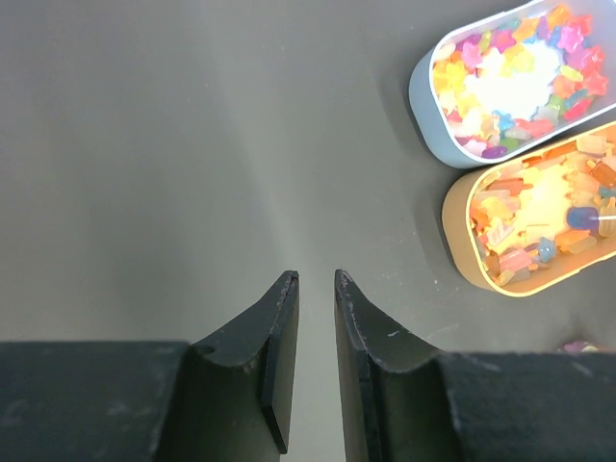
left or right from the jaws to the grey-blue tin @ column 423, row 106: Right
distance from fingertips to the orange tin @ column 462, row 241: 179 mm
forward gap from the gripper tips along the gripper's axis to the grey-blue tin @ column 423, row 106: 175 mm
